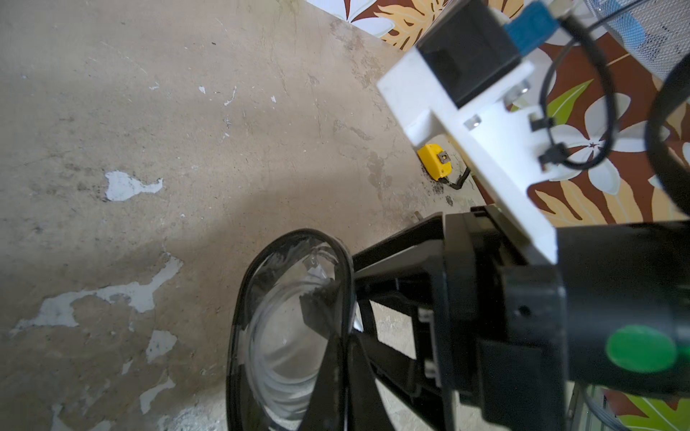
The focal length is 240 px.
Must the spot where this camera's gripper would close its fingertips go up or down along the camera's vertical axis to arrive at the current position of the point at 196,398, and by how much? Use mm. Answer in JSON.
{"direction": "down", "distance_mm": 49}

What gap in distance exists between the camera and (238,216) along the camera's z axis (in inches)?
7.67

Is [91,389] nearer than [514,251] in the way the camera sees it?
No

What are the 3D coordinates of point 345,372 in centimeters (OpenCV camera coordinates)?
(0.1, 4.8, 7.8)

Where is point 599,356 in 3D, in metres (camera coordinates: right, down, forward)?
(0.081, 0.042, 0.076)

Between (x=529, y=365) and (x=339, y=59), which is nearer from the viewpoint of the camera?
(x=529, y=365)

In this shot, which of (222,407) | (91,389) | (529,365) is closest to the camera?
(529,365)

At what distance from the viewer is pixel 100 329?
128 millimetres

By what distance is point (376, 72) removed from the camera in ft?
1.488

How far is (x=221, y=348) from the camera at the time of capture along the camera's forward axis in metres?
0.155

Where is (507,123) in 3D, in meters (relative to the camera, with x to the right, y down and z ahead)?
(0.064, -0.033, 0.093)

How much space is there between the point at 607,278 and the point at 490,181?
4.6 centimetres

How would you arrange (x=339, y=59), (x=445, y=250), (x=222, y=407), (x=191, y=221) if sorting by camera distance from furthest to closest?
(x=339, y=59) > (x=191, y=221) > (x=222, y=407) > (x=445, y=250)

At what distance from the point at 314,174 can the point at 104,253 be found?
17.2 cm

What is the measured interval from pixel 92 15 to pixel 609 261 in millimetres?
353

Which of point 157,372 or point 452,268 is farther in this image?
point 157,372

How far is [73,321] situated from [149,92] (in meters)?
0.161

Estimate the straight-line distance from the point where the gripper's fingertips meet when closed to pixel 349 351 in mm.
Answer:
14

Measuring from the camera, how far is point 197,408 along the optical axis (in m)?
0.137

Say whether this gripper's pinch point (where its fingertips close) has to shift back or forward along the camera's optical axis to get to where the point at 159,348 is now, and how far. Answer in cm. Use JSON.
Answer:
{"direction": "forward", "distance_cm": 4.3}

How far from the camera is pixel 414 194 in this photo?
0.354 meters

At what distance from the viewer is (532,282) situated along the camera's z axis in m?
0.062

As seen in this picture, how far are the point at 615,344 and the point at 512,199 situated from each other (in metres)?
0.050

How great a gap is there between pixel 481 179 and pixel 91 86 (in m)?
0.257

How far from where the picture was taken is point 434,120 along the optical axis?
0.307 feet

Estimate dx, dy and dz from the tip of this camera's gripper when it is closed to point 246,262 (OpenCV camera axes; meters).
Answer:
(-0.073, -0.015, 0.089)

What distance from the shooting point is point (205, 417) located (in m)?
0.137
